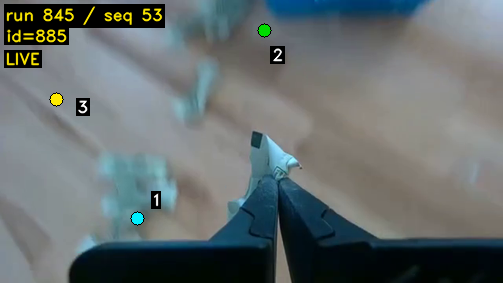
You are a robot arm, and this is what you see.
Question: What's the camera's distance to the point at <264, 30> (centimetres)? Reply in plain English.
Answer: Maybe 24.0 cm.

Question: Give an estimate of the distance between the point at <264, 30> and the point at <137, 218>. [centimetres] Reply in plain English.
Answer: It's about 20.9 cm.

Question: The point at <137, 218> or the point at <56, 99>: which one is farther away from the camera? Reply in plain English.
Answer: The point at <56, 99>.

